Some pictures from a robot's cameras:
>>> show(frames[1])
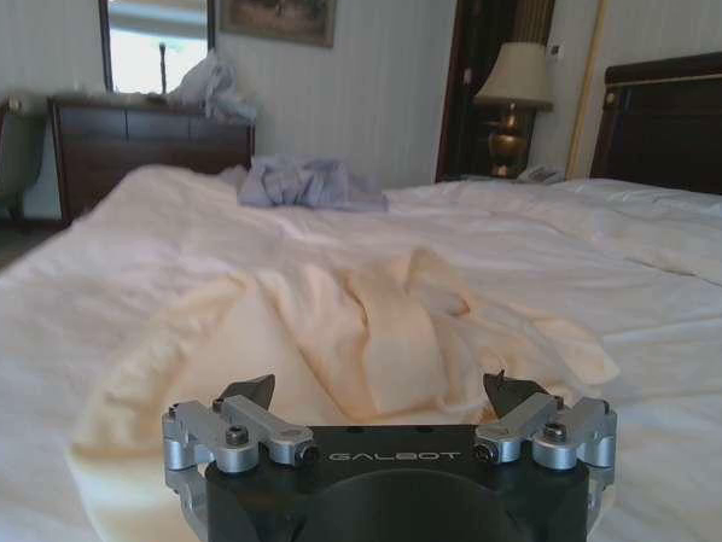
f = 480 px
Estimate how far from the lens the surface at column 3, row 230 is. 304.5 cm
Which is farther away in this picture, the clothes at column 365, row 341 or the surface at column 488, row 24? The surface at column 488, row 24
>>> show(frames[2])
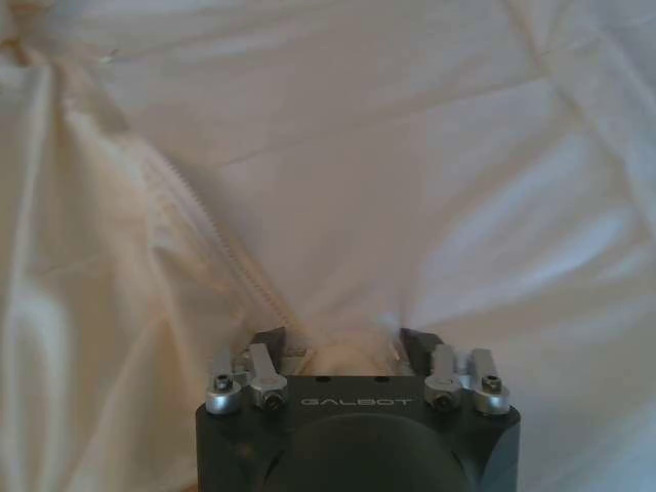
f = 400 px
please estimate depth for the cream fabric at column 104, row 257 26.5 cm
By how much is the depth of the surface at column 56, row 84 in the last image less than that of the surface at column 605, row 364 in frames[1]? 9.4 cm
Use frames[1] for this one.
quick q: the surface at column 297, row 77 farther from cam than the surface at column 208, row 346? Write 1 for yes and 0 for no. 1
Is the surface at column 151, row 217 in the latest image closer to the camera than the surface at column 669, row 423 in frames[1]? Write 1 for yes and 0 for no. 1
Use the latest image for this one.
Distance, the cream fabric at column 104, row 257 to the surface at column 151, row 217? 4.1 cm
